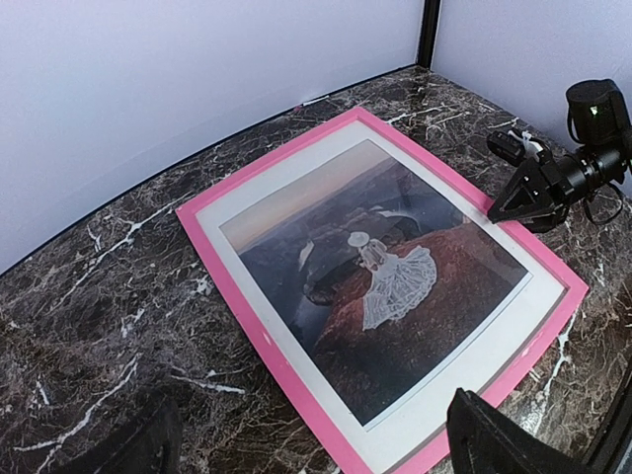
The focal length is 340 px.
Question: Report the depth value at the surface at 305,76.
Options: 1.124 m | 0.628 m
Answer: 0.628 m

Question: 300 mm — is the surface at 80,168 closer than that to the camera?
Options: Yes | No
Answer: No

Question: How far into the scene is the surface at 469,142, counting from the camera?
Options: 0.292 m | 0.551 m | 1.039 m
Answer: 0.551 m

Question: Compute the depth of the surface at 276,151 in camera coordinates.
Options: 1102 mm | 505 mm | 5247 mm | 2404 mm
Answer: 505 mm

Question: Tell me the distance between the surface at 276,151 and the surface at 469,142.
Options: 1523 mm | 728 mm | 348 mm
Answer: 348 mm

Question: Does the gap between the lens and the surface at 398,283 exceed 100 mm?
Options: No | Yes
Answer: Yes

